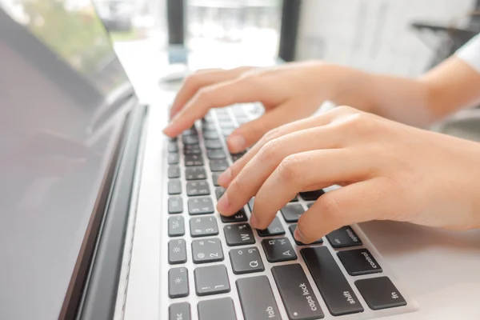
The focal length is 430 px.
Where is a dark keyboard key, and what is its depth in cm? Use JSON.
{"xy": [330, 282], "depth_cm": 16.8}
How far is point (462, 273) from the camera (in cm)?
17.9
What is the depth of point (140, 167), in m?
0.25
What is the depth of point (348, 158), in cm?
18.5
